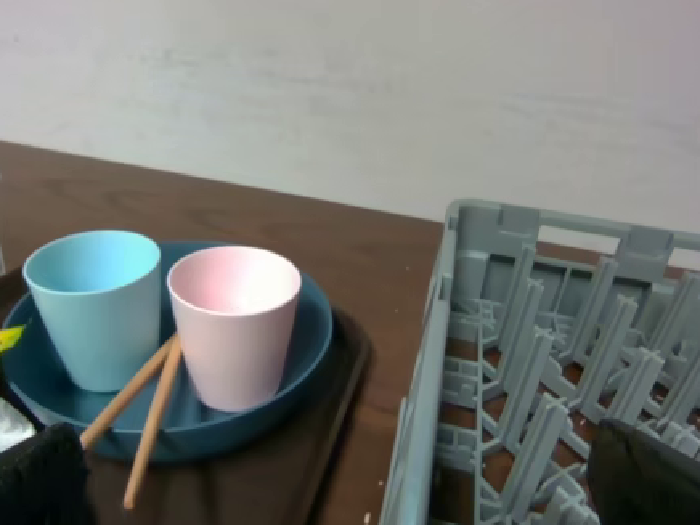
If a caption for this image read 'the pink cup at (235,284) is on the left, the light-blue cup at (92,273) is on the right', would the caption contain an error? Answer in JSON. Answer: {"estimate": "yes"}
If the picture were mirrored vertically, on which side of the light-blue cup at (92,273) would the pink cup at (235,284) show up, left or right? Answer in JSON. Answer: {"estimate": "right"}
